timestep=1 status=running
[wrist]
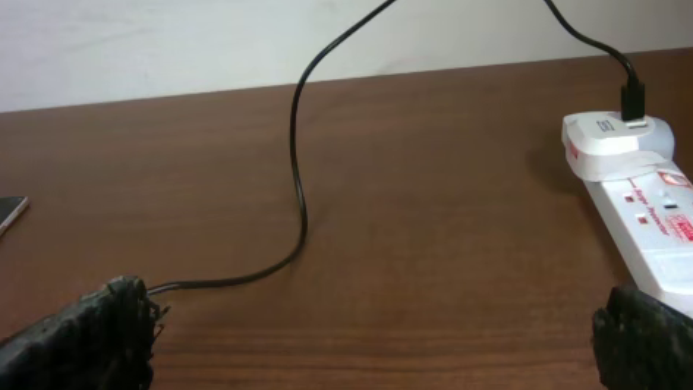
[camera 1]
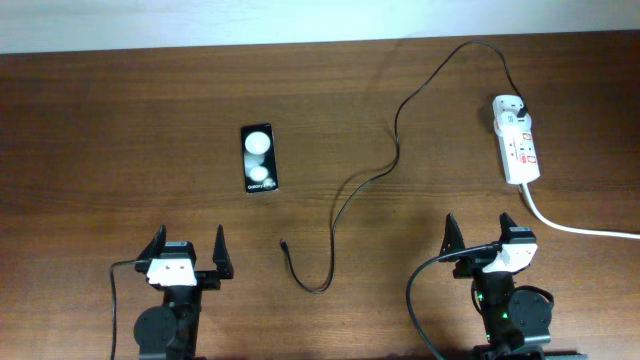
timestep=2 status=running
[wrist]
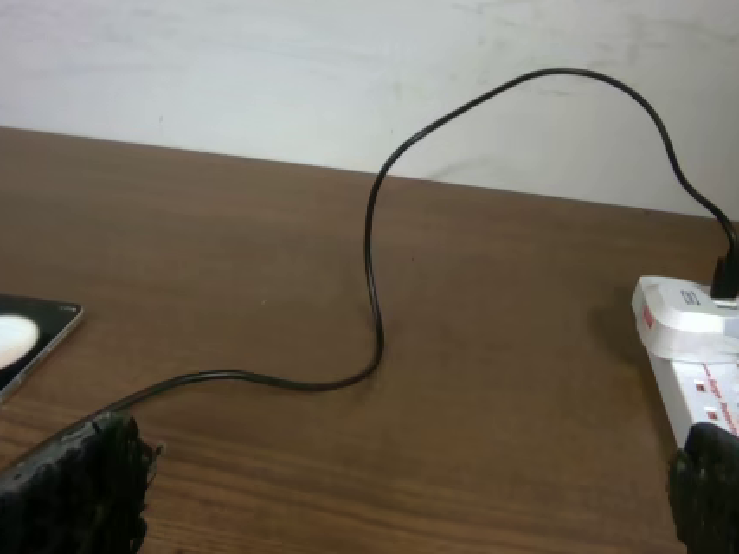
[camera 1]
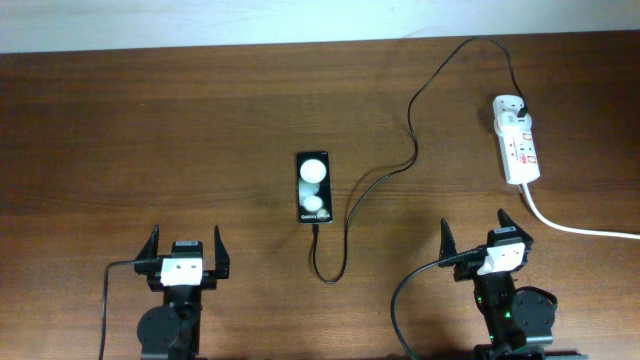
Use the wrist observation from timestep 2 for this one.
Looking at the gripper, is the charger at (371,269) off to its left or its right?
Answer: left
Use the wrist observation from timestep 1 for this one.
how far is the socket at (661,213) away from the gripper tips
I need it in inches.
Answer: 11.4in
